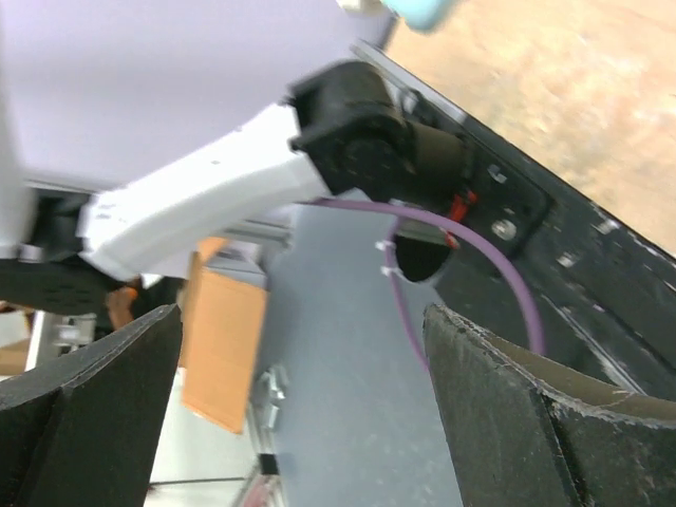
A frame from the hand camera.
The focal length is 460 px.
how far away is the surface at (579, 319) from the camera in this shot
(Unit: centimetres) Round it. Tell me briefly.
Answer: Along the camera's viewing axis, the surface at (579, 319) is 29 cm out.
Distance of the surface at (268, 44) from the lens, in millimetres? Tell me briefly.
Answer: The depth of the surface at (268, 44) is 565 mm.
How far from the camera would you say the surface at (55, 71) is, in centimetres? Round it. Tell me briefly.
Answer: In camera coordinates, the surface at (55, 71) has a depth of 50 cm.
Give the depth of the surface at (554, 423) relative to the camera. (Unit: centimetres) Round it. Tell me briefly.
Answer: The camera is separated from the surface at (554, 423) by 7 cm.
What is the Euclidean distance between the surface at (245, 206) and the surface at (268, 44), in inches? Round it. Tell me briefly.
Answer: The surface at (245, 206) and the surface at (268, 44) are 12 in apart.
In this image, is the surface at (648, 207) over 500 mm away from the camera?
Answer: no
